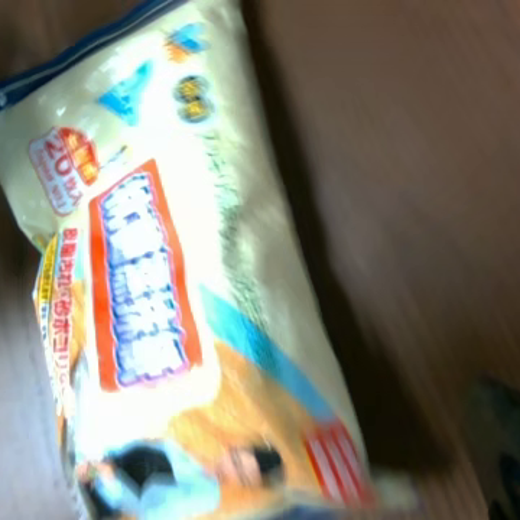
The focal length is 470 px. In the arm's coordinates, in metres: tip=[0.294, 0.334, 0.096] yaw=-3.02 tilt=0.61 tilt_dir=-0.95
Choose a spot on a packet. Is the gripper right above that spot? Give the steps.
Packet: pixel (208, 425)
Going straight down, the gripper lands at: (268, 383)
Error right in the picture ≈ -0.019 m
Error up in the picture ≈ -0.014 m
Picture right, in the arm's axes = (cos(yaw), sin(yaw)) = (cos(-3.02), sin(-3.02)) = (-0.993, -0.121)
Picture up, in the arm's axes = (-sin(yaw), cos(yaw)) = (0.121, -0.993)
Move = error right × picture right + error up × picture up = -0.019 × (-0.993, -0.121) + (-0.014) × (0.121, -0.993) = (0.017, 0.016) m
Goal = tip + move = (0.294, 0.334) + (0.017, 0.016) = (0.311, 0.350) m
Length of the move = √(0.017² + 0.016²) = 0.023 m
Lined up (within 0.02 m)? 0.023 ≥ 0.02, so no
